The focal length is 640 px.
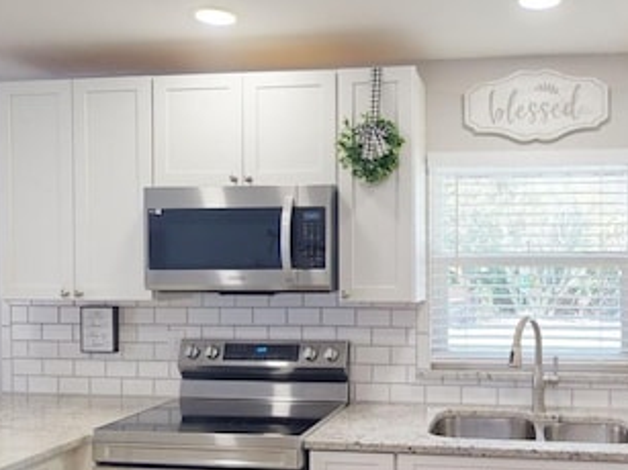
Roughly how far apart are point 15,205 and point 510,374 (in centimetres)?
223

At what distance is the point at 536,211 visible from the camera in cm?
270

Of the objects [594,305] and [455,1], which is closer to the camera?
[455,1]

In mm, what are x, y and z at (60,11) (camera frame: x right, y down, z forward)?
(-865, -786, 2554)

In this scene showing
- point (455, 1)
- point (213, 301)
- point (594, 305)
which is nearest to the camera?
point (455, 1)

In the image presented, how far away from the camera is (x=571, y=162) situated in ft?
8.58

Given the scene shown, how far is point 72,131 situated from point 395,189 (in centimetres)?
139

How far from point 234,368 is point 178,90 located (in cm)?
121

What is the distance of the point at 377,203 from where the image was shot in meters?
2.57

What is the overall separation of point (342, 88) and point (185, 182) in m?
0.76

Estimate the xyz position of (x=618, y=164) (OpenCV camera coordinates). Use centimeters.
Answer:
(130, -31, 255)

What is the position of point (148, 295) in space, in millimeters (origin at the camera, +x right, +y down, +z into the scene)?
(-656, 255, 2818)

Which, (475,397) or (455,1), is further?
(475,397)

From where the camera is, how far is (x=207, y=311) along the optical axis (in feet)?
10.1

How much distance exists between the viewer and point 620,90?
257cm

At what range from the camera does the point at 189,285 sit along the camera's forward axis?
2.66 meters

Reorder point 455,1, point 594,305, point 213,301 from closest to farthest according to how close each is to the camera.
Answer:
1. point 455,1
2. point 594,305
3. point 213,301

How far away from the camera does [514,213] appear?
107 inches

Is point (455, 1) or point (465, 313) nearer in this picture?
point (455, 1)

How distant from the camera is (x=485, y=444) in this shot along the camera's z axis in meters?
2.09

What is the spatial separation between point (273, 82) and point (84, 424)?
5.04 feet

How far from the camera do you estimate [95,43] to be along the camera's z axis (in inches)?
114

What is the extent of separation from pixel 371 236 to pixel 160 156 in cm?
94
